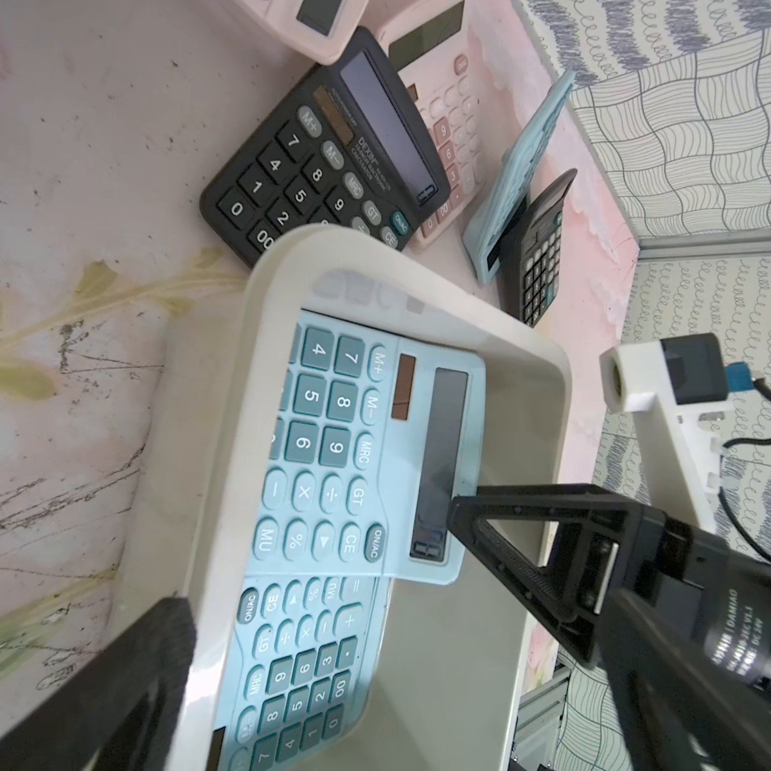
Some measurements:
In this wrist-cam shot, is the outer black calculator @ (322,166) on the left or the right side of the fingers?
In the photo, the outer black calculator @ (322,166) is found to the left of the gripper.

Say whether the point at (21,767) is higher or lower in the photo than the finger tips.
In the photo, the point at (21,767) appears lower than the finger tips.

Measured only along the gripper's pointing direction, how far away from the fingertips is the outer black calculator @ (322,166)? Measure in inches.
The outer black calculator @ (322,166) lies ahead of the gripper tips, along the gripper axis, by 9.0 inches.

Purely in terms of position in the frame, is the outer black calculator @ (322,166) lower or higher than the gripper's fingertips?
The outer black calculator @ (322,166) is higher in the frame.

